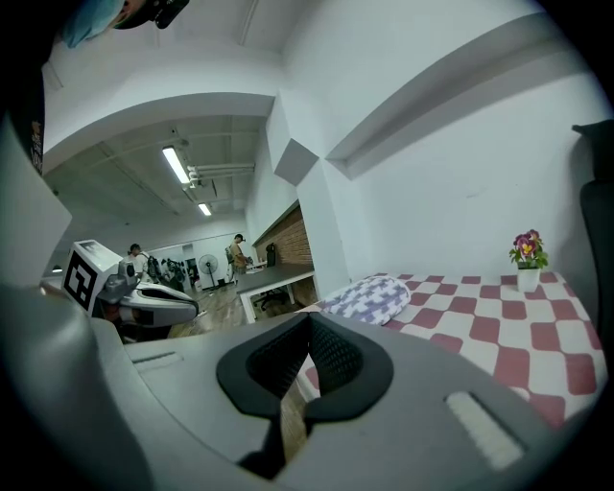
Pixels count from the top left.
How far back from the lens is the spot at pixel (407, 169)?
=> 545 millimeters.
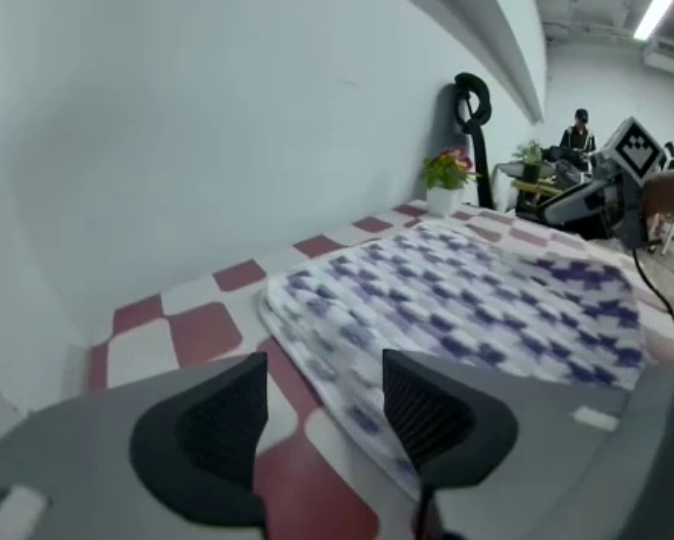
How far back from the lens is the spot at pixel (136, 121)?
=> 194 millimeters.
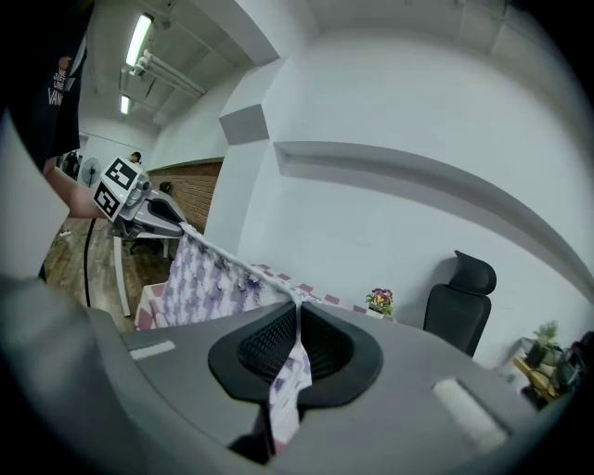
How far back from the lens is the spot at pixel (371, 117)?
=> 507 millimeters.
